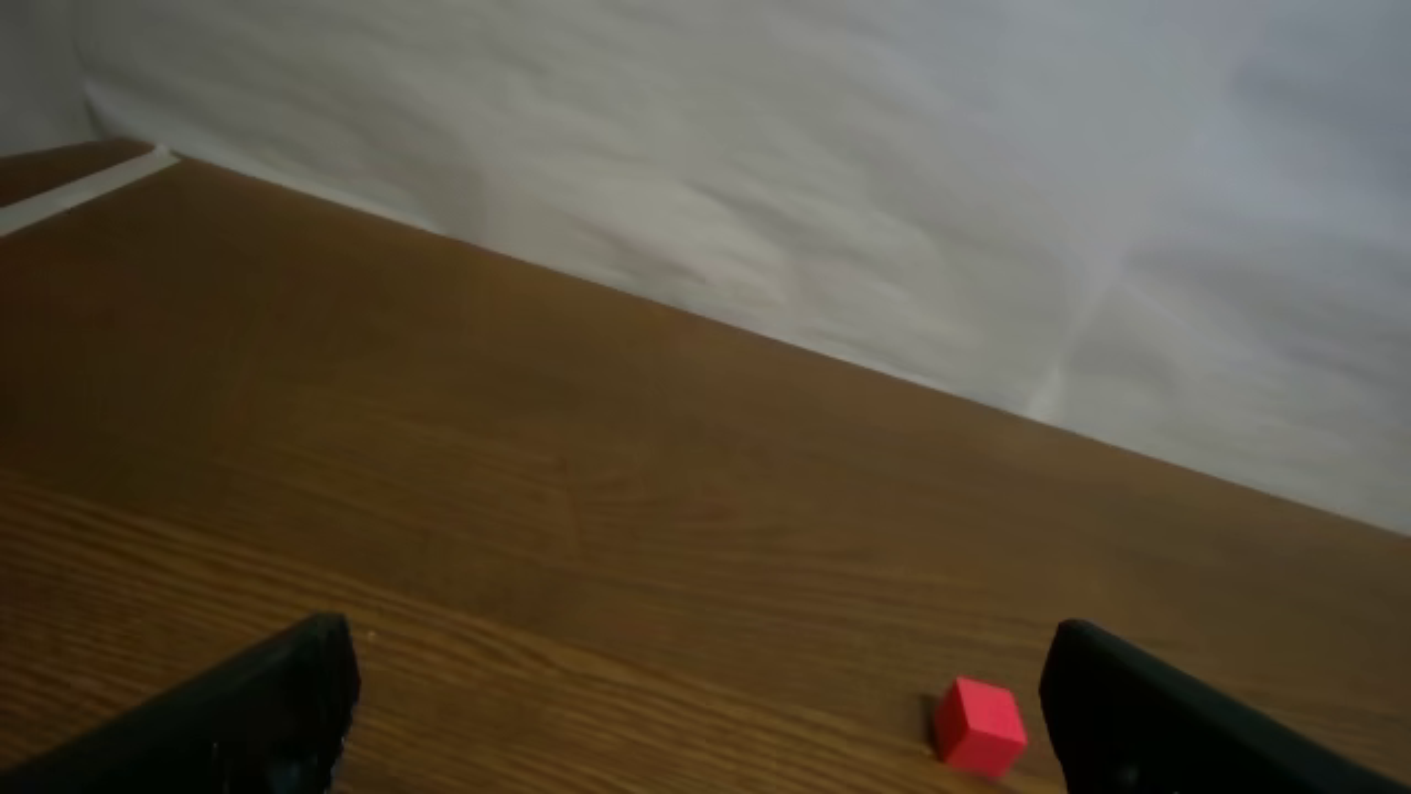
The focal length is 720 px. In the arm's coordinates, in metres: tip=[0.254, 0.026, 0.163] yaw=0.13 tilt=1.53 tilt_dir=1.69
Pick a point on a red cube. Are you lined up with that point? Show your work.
Red cube: at (982, 739)
Where the gripper would land if it went straight down: below the image
Error right in the image ≈ 0.164 m
Error up in the image ≈ 0.126 m
Image right, in the arm's axes = (cos(yaw), sin(yaw)) = (cos(0.13), sin(0.13)) = (0.992, 0.130)
Image up, in the arm's axes = (-sin(yaw), cos(yaw)) = (-0.130, 0.992)
Move = error right · image right + error up · image up = 0.164 · (0.992, 0.130) + 0.126 · (-0.130, 0.992) = (0.146, 0.146) m
New position = tip + move = (0.254, 0.026) + (0.146, 0.146) = (0.400, 0.172) m
Length of the move = √(0.146² + 0.146²) = 0.206 m
Lined up (within 0.02 m)? 0.206 ≥ 0.02, so no
